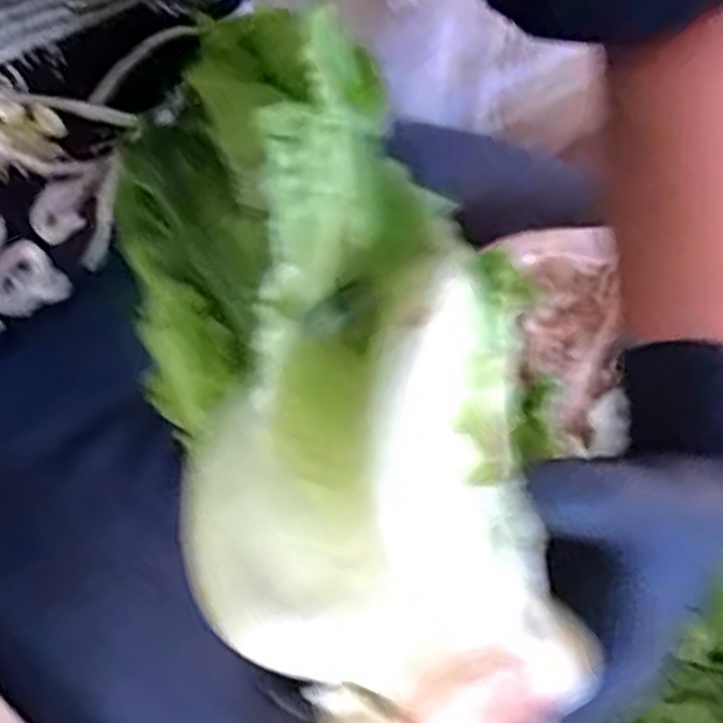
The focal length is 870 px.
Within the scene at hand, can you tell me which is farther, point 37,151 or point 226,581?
point 37,151

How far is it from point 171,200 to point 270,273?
0.09m

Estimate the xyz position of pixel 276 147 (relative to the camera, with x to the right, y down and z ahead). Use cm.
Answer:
(-2.0, -4.9, 20.2)

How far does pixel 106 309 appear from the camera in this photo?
0.45 m

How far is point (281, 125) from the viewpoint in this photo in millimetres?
202

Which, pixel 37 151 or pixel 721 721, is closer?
pixel 37 151

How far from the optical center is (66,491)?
48.5 cm

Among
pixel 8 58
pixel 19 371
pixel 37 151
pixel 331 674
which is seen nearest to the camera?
pixel 331 674

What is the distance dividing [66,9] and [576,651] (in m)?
0.22

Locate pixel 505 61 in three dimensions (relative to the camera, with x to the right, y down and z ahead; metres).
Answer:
(0.122, -0.253, 0.751)

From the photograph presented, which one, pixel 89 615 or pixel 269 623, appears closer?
pixel 269 623

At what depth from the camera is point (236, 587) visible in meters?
0.20

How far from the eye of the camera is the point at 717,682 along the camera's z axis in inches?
26.63

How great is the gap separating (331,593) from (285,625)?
0.041 ft

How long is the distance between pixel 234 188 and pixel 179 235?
34 millimetres

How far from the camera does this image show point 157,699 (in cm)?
44.9

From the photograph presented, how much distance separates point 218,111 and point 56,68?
53mm

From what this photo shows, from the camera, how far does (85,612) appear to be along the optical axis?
45.9cm

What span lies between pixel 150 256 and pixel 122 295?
6.93 inches

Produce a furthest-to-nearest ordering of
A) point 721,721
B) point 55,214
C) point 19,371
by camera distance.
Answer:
point 721,721 > point 19,371 > point 55,214

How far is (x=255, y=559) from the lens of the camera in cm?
20.3

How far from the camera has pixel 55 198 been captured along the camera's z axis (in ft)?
1.17

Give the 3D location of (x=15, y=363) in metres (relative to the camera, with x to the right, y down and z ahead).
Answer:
(-0.180, 0.001, 0.449)
